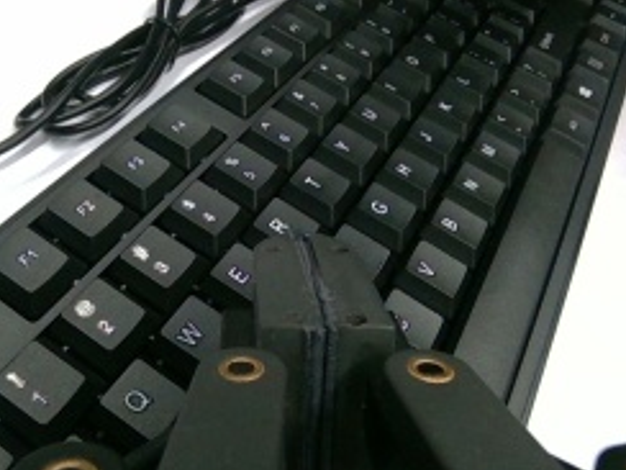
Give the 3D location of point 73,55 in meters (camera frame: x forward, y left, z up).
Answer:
(0.195, 0.087, 0.065)

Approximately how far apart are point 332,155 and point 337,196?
17mm

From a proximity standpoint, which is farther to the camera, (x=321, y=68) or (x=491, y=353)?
(x=321, y=68)

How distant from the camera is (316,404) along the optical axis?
8.2cm

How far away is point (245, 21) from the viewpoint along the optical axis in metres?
0.230

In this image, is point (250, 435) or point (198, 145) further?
point (198, 145)

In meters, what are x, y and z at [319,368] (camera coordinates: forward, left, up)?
(0.081, -0.001, -0.019)

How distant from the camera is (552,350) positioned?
16.8cm

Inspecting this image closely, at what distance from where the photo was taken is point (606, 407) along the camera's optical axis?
160mm

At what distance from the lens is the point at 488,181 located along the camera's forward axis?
0.579 ft

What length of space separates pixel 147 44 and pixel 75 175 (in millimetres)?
70

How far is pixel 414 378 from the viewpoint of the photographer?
0.070 m

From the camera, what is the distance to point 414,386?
6.9cm

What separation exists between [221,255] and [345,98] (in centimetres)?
7.5

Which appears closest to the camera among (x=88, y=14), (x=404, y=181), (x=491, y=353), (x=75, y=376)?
(x=75, y=376)

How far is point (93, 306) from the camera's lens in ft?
0.383

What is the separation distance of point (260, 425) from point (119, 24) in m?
0.197

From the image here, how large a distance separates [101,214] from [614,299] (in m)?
0.159

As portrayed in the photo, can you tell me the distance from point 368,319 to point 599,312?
0.418 feet

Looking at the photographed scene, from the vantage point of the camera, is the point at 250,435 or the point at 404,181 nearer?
the point at 250,435

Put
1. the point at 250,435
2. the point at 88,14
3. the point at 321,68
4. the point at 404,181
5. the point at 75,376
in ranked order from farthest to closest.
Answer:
the point at 88,14, the point at 321,68, the point at 404,181, the point at 75,376, the point at 250,435

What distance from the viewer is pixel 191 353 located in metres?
0.117

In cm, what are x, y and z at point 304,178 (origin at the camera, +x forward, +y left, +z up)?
(15.6, 0.3, 1.6)
